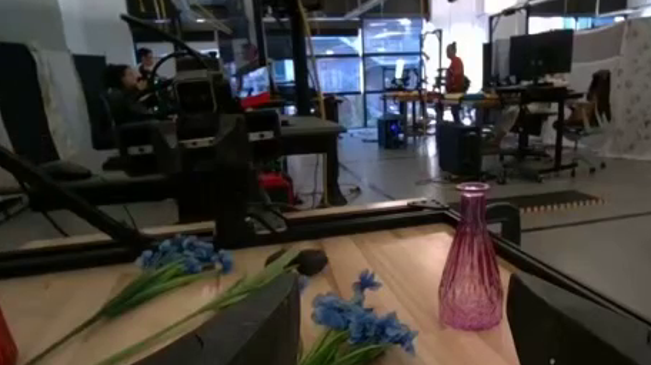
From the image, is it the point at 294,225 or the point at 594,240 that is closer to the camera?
the point at 294,225

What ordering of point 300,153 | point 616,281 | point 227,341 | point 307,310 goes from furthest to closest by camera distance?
point 616,281 > point 300,153 > point 307,310 > point 227,341

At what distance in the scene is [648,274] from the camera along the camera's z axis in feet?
7.576

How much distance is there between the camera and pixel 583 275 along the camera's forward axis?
7.729 feet

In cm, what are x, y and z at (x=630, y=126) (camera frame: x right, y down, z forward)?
(338.0, -63.3, 490.2)

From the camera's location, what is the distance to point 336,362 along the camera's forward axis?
38.5cm

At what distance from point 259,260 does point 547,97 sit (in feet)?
14.418

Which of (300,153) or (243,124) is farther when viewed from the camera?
(300,153)

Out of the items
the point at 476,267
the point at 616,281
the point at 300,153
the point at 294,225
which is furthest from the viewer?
the point at 616,281

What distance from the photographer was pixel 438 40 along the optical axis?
5544mm

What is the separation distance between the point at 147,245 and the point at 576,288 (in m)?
0.596

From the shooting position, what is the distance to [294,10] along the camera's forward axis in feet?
4.809

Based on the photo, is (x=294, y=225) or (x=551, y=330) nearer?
(x=551, y=330)

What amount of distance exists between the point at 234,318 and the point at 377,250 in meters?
0.636

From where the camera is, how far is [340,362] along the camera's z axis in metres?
0.383

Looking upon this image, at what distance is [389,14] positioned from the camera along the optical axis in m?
5.654

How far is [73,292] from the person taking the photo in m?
0.624

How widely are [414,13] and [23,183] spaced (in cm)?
558.0

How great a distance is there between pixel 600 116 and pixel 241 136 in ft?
17.275

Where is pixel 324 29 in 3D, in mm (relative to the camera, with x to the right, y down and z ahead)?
(6, -1809, 5640)

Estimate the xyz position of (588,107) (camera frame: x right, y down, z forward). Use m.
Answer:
(2.782, -0.797, 4.724)

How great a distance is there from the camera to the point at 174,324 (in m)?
0.513

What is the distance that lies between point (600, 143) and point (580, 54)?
1.028 m
